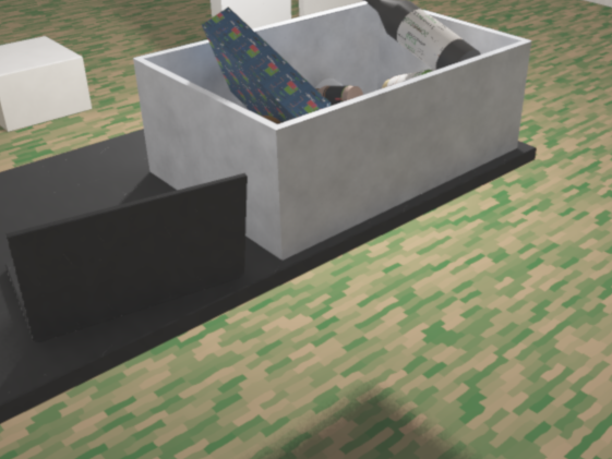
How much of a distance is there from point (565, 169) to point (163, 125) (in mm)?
1900

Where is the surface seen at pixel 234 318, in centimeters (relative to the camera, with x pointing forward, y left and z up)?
(207.2, 19.5, -24.4)

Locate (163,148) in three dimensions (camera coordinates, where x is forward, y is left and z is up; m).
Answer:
(1.356, 0.253, 0.144)

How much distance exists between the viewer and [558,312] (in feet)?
6.74

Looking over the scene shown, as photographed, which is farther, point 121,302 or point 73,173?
point 73,173

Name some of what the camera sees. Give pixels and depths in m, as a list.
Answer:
- box [260,71]: 1.208 m
- bottle [418,31]: 1.380 m

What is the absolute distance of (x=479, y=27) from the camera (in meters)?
1.45

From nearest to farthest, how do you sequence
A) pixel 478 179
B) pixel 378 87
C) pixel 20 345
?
pixel 20 345 → pixel 478 179 → pixel 378 87

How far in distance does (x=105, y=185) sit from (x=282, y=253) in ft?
1.36

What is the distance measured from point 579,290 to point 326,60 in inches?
41.99

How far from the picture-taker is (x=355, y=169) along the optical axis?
1196 millimetres

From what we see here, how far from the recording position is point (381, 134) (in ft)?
3.95

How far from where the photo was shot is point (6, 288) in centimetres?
112.7

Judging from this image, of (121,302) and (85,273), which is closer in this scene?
(85,273)

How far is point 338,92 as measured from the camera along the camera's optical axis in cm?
147.6

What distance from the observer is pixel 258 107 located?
1.33m

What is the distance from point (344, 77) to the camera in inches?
64.90

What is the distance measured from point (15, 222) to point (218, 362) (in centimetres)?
77.3
